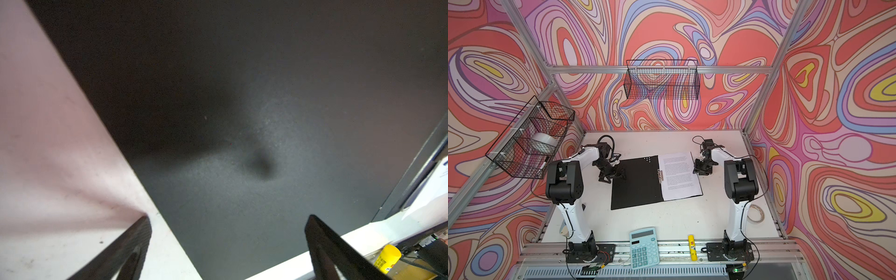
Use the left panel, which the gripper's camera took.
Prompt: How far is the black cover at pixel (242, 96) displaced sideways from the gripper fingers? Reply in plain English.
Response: For the black cover at pixel (242, 96): 0.9 cm to the right.

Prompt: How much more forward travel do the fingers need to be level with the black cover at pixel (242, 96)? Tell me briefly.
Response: Roughly 1.1 cm ahead of the tips.

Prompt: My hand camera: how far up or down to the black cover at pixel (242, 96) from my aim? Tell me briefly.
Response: Around 7.1 cm up, I think.

